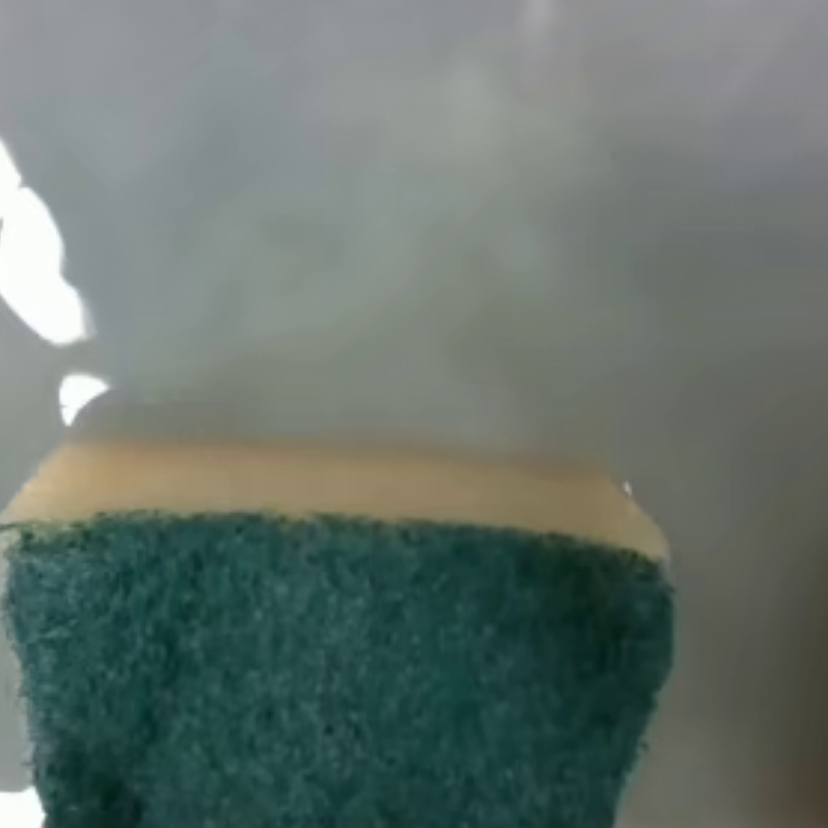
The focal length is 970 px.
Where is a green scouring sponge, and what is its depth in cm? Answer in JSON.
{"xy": [341, 638], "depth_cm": 8.2}
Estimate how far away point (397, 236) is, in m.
0.095
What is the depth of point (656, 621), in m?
0.083
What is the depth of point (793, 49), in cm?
8.9
